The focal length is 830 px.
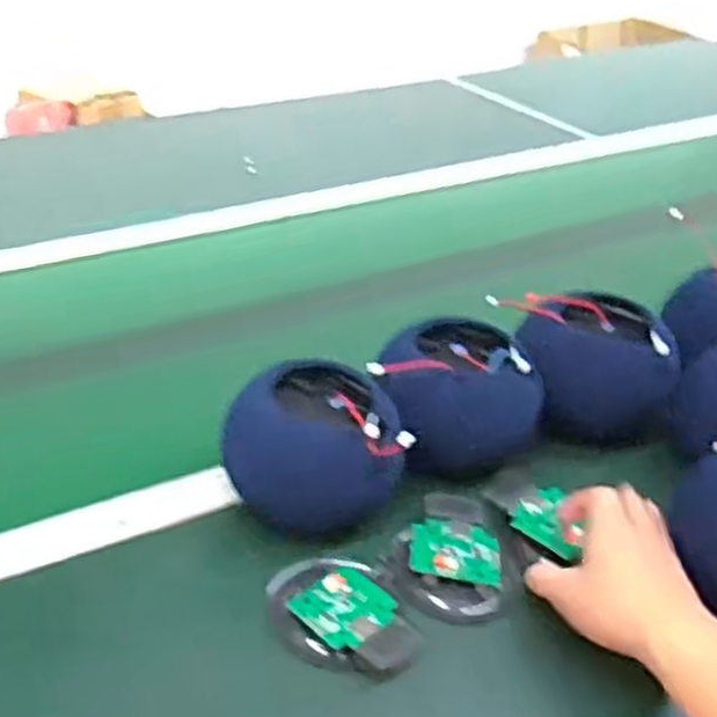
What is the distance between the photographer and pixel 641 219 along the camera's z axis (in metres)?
1.04

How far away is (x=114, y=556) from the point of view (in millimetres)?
580

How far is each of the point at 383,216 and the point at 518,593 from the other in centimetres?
62.4

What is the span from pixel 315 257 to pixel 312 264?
0.033ft

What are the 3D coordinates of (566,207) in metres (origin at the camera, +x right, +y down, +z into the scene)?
(0.234, -0.175, 1.058)

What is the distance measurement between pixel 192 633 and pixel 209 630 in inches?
0.44

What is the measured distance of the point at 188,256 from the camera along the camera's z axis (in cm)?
109.3

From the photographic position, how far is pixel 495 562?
0.62 metres

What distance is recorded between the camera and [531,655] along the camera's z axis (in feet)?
1.83

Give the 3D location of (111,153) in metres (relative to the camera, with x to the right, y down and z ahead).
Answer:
(-0.359, -0.292, 1.166)

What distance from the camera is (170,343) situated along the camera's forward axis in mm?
1112

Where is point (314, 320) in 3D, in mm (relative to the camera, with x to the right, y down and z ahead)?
(-68, -49, 1141)

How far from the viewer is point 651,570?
1.728 feet

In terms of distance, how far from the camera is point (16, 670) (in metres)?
0.50

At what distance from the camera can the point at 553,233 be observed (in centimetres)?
107.0

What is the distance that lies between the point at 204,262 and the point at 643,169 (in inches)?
20.88

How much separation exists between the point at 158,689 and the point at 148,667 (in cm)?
1.7
